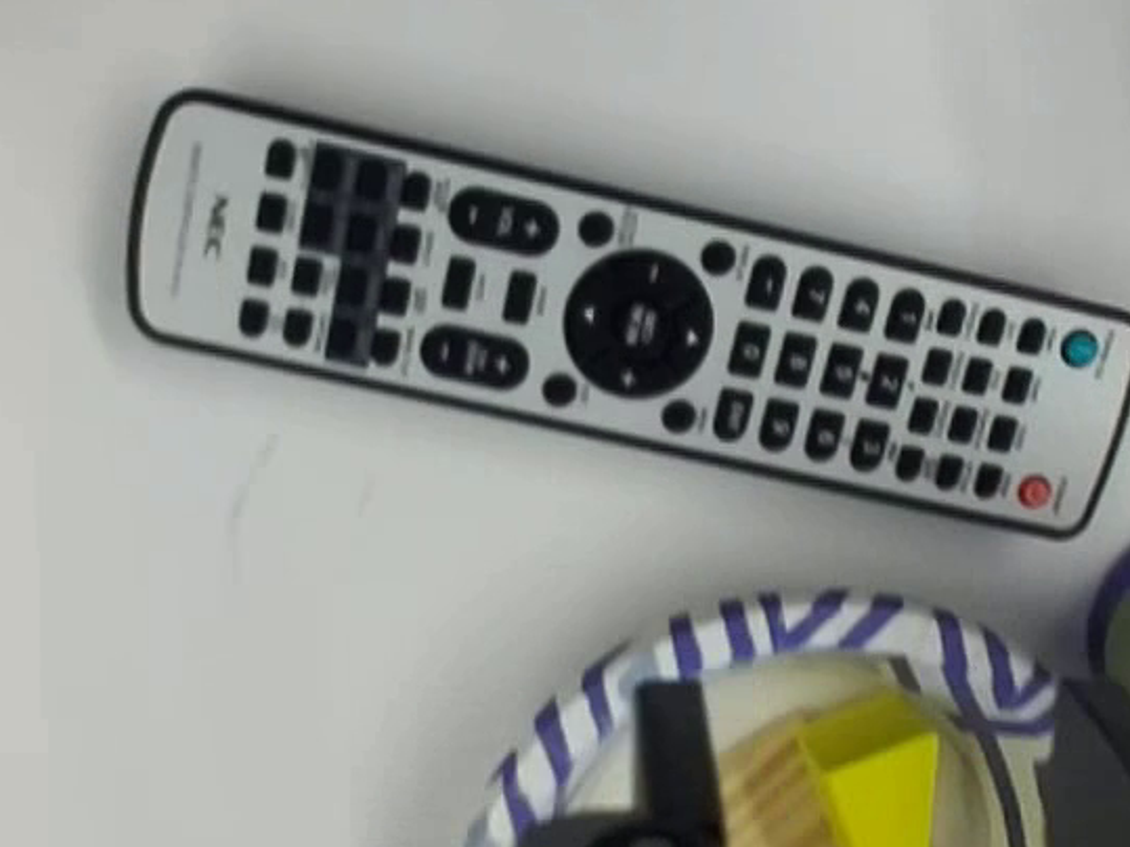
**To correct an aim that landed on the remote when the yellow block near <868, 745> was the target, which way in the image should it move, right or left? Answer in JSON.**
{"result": "right"}

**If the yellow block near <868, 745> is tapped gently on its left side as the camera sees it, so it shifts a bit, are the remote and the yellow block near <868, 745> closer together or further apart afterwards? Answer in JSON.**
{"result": "further apart"}

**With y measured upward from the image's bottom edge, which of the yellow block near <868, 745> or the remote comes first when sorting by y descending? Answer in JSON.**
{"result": "the remote"}

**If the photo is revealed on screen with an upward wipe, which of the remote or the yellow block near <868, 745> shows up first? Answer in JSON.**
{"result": "the yellow block"}

